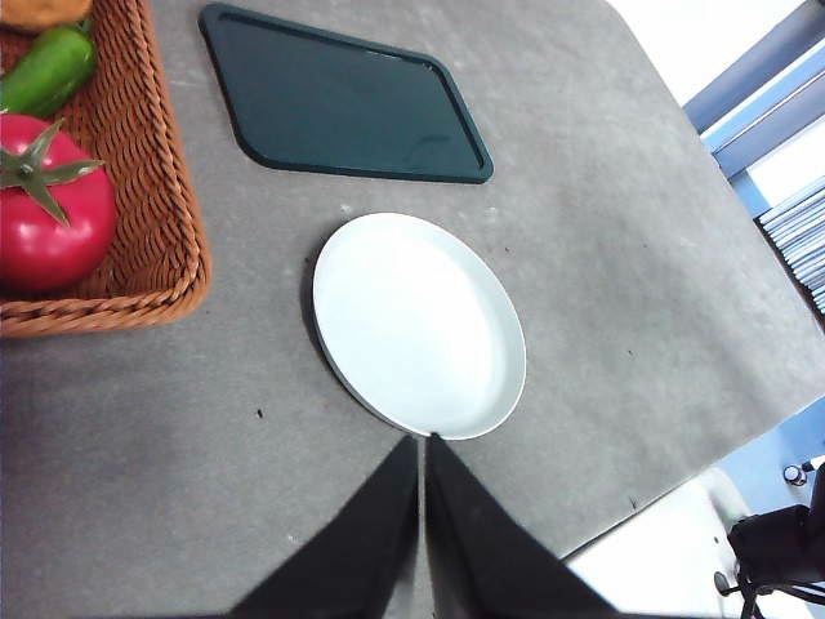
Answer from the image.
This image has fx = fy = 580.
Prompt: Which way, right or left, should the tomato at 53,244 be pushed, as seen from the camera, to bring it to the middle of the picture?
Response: right

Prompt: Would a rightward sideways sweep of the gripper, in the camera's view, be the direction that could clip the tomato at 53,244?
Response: no

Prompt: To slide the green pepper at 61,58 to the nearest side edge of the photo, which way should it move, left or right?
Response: left

